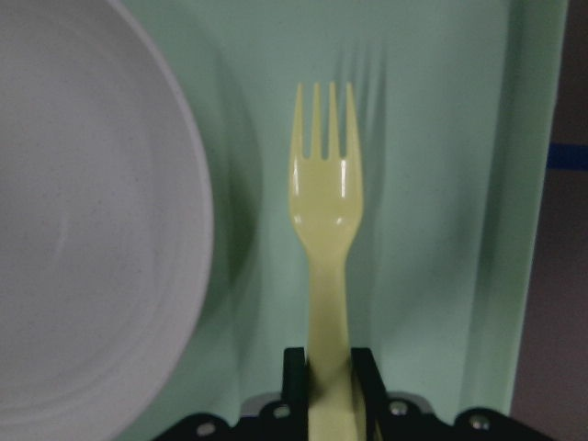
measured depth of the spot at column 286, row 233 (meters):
0.17
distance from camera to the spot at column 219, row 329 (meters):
0.18
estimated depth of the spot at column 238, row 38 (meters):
0.17
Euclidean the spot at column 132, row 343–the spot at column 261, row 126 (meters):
0.10
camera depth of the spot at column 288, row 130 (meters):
0.17
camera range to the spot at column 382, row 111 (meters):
0.17
